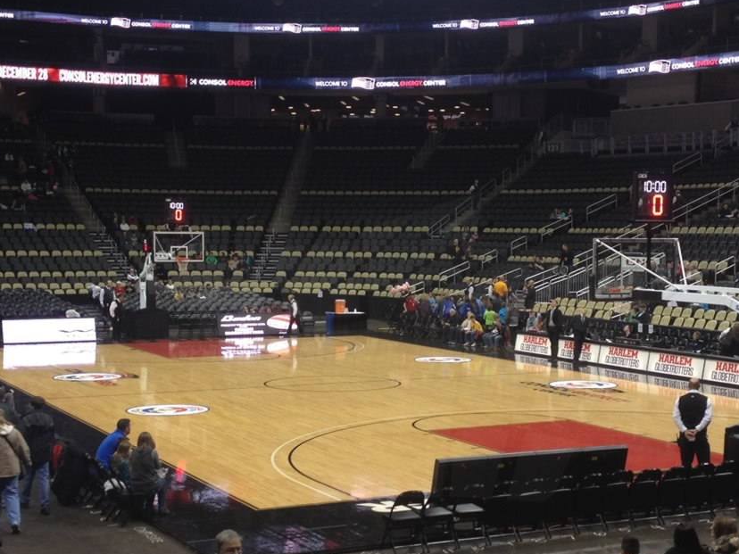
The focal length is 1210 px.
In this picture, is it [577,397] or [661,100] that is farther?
[661,100]

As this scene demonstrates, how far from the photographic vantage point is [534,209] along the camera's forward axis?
151ft

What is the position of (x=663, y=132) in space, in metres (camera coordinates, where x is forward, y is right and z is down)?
(50.16, 12.15, -5.96)

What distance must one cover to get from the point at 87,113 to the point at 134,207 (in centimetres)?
915

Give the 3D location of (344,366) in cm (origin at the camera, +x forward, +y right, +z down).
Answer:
(2889, -60, 213)

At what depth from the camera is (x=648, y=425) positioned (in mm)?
20673

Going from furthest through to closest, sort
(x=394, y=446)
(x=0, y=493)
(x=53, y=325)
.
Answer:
(x=53, y=325)
(x=394, y=446)
(x=0, y=493)

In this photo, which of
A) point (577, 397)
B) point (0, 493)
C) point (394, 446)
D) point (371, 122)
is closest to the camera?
point (0, 493)

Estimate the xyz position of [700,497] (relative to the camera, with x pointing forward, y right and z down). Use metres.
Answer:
(14.36, 3.98, 2.65)

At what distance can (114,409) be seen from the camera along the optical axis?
21.9 m

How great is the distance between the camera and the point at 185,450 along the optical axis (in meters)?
18.1

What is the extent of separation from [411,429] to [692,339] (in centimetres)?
1129

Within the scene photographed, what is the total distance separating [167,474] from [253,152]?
134 feet

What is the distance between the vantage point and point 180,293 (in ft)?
129

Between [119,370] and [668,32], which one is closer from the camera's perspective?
[119,370]

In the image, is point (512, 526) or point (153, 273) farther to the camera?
point (153, 273)

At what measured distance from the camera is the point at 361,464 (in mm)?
17074

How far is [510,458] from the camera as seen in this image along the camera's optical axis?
13849 millimetres

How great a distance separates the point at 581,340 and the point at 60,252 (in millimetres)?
21089

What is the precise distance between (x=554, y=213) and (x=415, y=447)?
27414 mm

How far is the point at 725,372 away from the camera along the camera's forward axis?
990 inches

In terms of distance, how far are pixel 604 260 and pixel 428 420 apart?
48.3 feet

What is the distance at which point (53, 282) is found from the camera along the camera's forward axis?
133 ft
